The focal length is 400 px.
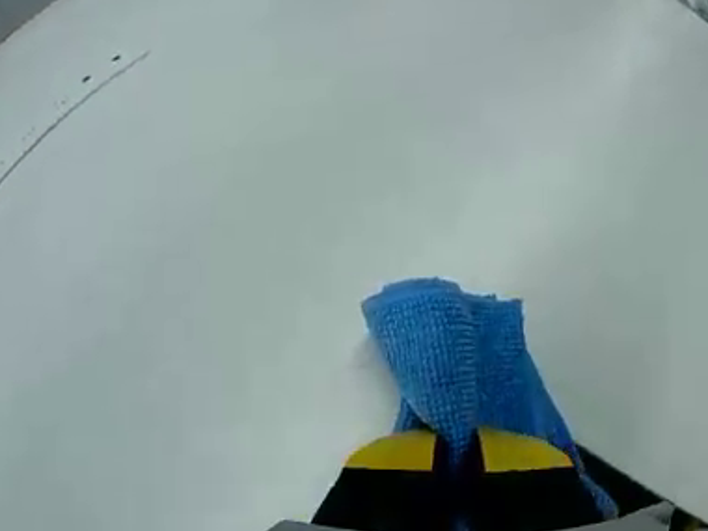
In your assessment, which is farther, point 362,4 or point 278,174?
point 362,4

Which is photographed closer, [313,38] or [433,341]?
[433,341]

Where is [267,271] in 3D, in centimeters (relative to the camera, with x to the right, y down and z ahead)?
(-3.8, 0.2, 17.0)

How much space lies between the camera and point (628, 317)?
5.74 inches

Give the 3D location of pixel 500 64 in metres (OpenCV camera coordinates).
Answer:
(0.097, -0.146, 0.243)

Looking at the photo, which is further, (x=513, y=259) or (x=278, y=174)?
(x=278, y=174)

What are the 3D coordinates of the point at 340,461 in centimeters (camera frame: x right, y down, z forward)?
(-0.8, 6.9, 13.0)

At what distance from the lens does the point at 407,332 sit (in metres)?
0.122

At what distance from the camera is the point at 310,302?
0.530 feet

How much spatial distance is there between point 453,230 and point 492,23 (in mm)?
228

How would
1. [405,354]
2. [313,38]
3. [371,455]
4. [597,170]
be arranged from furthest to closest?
[313,38] > [597,170] > [405,354] > [371,455]

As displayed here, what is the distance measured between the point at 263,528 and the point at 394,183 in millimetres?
162

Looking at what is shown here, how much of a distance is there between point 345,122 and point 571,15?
0.951ft

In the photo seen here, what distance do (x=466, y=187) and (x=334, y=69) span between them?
12.9 centimetres

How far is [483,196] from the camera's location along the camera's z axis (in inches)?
7.19

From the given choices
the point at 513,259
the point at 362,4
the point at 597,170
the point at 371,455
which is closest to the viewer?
the point at 371,455

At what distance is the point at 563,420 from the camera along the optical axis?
4.79 inches

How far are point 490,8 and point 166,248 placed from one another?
13.05 inches

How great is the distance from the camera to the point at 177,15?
325mm

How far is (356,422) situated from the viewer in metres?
0.137

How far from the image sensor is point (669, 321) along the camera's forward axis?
0.142 m

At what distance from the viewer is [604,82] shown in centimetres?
23.6
